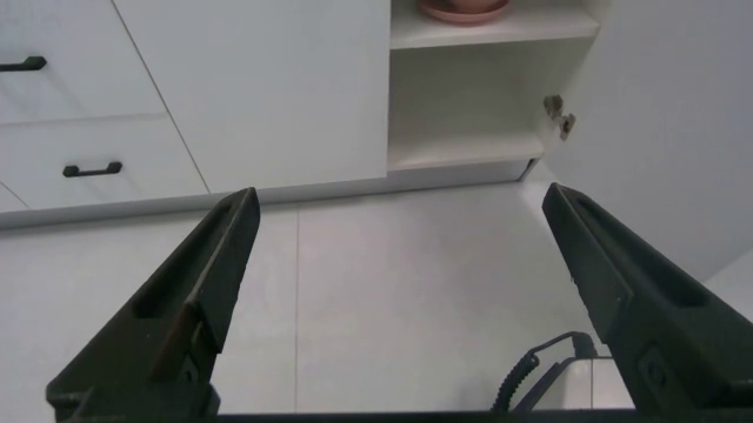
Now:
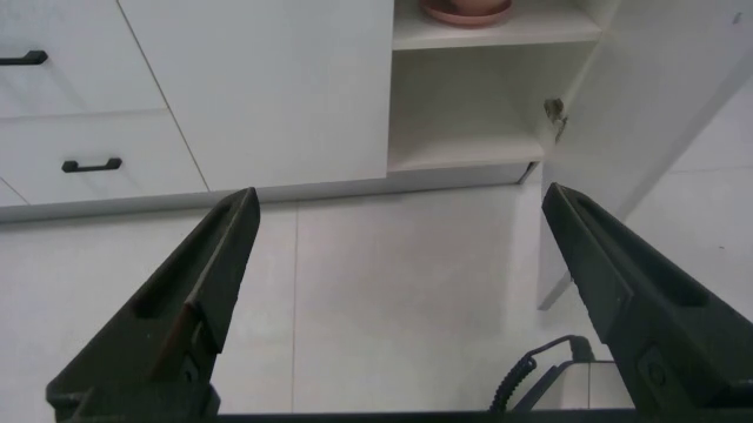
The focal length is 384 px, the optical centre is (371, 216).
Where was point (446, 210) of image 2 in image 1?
[447, 209]
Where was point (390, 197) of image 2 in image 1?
[390, 197]
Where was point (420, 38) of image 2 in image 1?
[418, 36]
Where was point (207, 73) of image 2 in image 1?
[205, 75]
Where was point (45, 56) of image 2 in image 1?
[44, 62]
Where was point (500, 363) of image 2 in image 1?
[503, 361]
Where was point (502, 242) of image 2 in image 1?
[504, 240]
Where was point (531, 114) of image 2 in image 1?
[530, 111]
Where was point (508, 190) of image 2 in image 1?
[509, 188]
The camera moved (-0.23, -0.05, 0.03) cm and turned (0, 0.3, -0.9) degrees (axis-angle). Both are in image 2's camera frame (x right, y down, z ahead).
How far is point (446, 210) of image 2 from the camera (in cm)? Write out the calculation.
In image 1: (447, 209)
Lens distortion: small
Corrected for the turn = (447, 209) rotated by (0, -0.3, 0.9) degrees = (445, 210)
Shift in x = 445 - 446 = -1 px, too small to triangulate
Estimated depth ≈ 92.5 cm
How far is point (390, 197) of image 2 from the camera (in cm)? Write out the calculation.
In image 1: (390, 197)
Lens distortion: small
Corrected for the turn = (390, 197) rotated by (0, -0.3, 0.9) degrees = (388, 197)
Shift in x = 388 - 390 = -2 px, too small to triangulate
Estimated depth ≈ 94.1 cm
